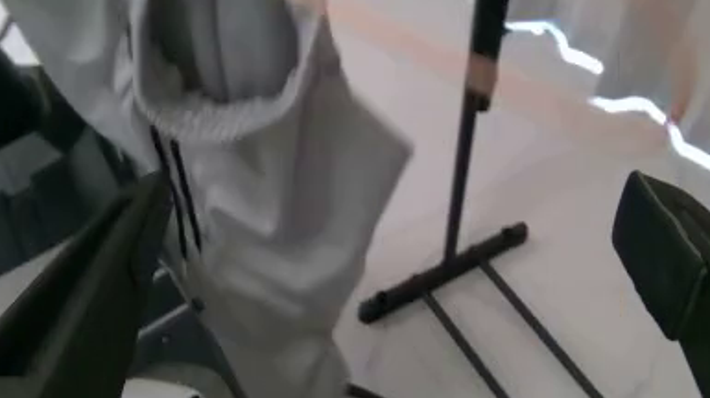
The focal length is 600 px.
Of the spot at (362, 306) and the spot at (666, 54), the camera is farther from the spot at (666, 54).
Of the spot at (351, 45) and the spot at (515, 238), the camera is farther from the spot at (351, 45).
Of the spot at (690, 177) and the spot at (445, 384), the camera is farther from the spot at (690, 177).
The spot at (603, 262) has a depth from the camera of 1.23 meters.
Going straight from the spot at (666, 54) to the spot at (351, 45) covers 0.81 meters.
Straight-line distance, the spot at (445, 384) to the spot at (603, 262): 0.43 meters.
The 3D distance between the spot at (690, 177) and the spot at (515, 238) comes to 0.46 meters.
